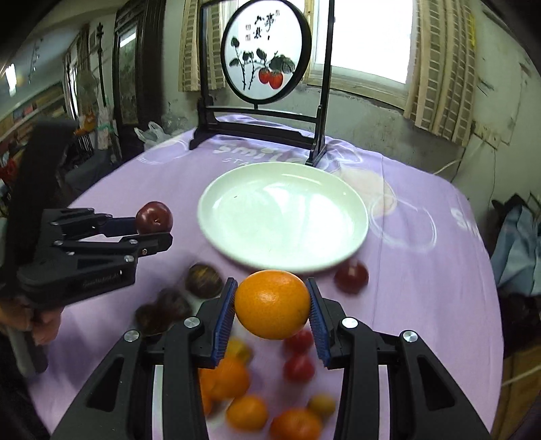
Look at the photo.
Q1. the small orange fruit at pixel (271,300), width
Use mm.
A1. 37mm.

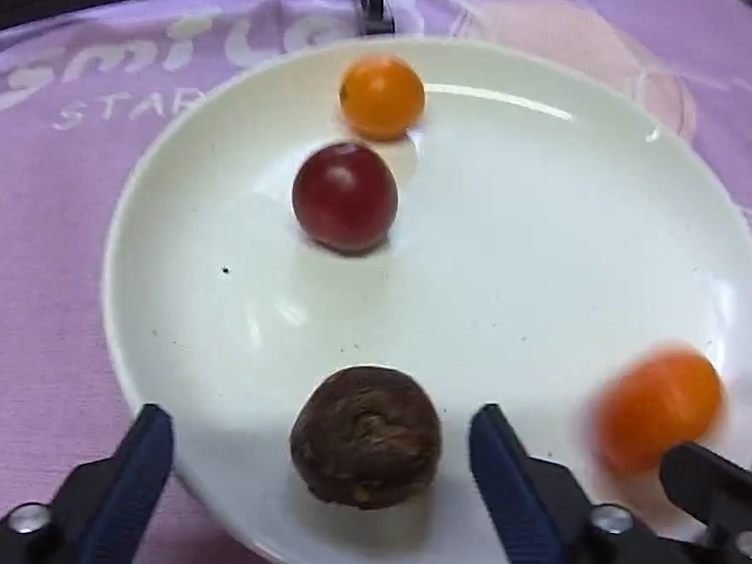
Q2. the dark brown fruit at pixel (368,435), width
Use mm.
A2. 41mm.

